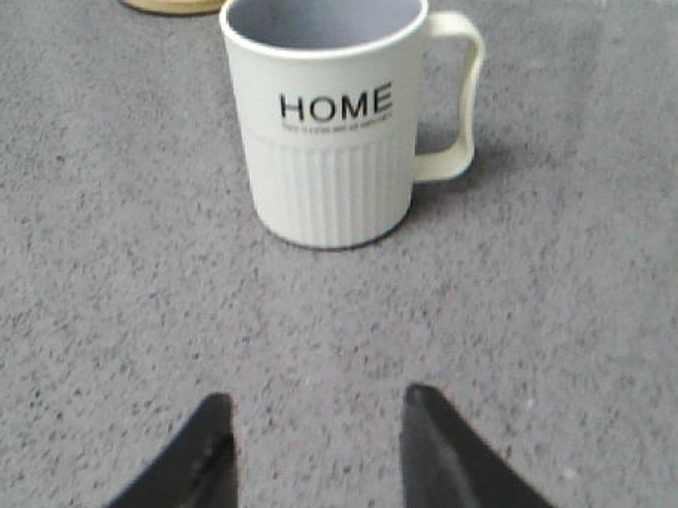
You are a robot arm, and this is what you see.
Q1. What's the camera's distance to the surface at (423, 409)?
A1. 4.1 inches

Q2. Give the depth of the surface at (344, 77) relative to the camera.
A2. 10.5 inches

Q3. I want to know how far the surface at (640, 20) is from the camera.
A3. 19.1 inches

